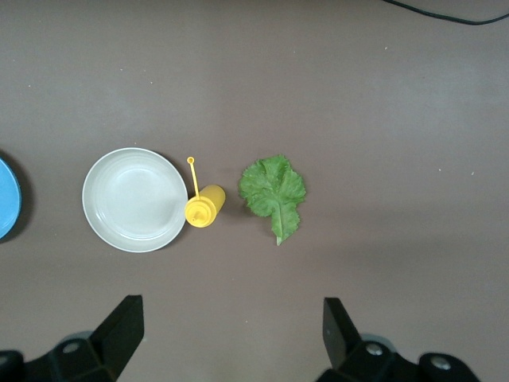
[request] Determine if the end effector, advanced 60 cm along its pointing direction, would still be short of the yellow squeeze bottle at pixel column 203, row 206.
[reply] no
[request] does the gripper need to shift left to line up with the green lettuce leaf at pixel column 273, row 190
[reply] no
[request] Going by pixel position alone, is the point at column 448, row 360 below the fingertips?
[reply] yes
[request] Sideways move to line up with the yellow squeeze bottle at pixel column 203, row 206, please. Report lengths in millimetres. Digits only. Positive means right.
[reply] -62
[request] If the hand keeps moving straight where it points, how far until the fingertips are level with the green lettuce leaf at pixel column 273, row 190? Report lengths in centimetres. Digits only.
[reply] 41.3
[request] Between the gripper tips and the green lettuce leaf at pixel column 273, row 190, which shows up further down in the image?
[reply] the gripper tips
